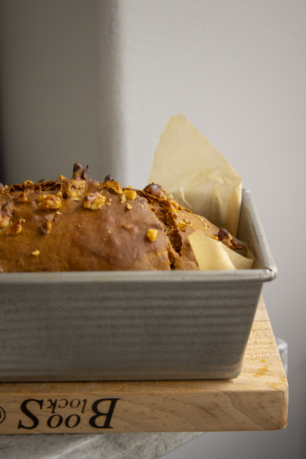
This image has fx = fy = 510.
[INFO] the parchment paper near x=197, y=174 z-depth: 39 centimetres.
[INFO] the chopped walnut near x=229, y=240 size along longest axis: 2 centimetres.
